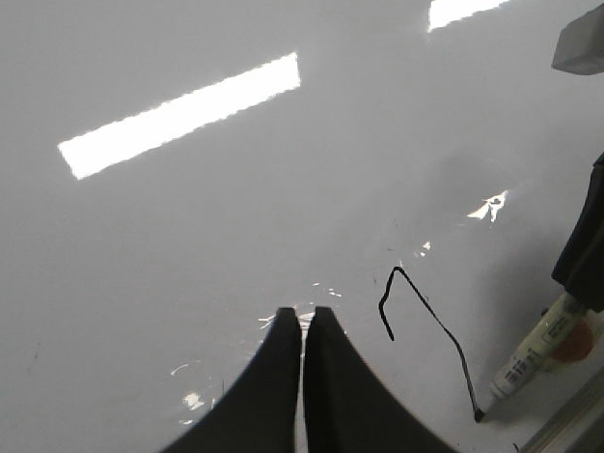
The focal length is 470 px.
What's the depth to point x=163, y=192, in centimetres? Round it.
31 cm
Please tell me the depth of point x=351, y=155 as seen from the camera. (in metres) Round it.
0.35 m
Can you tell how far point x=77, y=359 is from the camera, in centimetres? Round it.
27 cm
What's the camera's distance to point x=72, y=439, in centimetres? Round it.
25 cm
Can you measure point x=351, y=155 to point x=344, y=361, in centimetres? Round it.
28 cm
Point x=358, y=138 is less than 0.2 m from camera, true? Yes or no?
no
